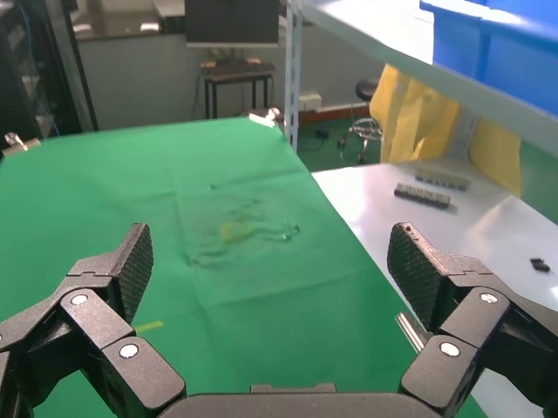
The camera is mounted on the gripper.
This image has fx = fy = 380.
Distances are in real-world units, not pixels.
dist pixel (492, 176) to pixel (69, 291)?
1.027m.

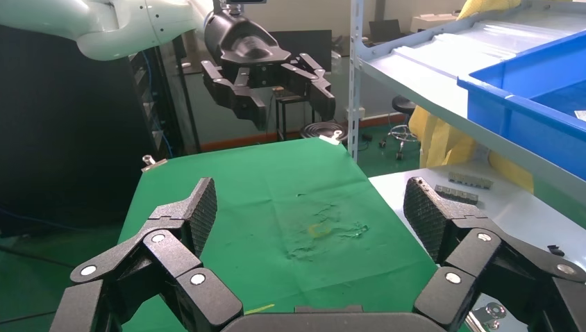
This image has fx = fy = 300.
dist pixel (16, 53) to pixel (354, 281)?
1.906m.

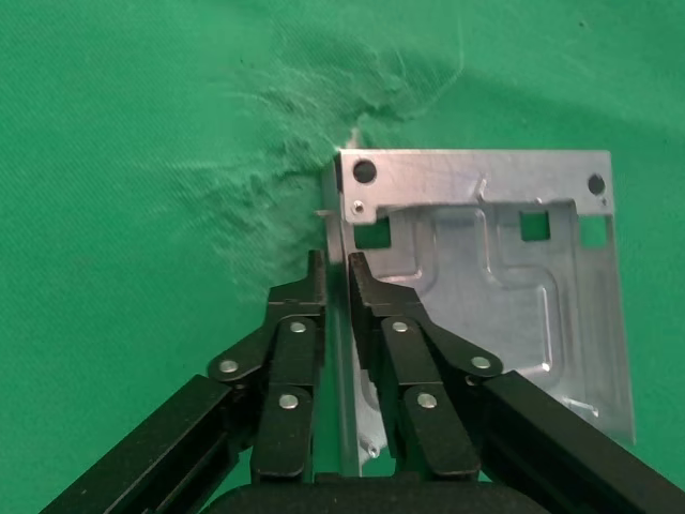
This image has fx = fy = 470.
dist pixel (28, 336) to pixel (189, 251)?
0.060m.

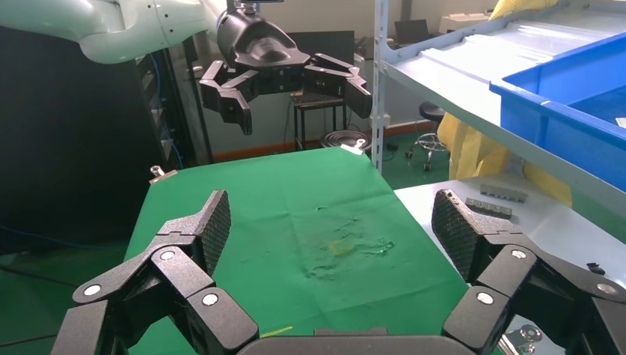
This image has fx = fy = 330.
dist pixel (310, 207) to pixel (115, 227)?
1.768m.

